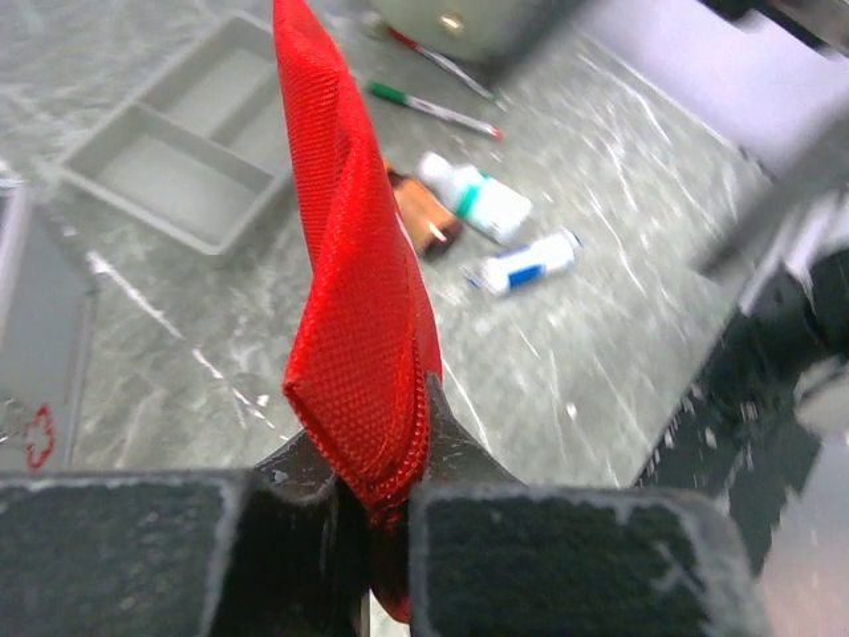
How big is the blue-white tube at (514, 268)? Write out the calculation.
Physical size ≈ 10.6 cm
Endpoints: (474, 284), (580, 244)
Size in pixels = √((580 − 474)² + (284 − 244)²) = 113 px
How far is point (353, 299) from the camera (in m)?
0.08
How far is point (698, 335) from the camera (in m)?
0.49
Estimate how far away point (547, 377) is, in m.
0.43
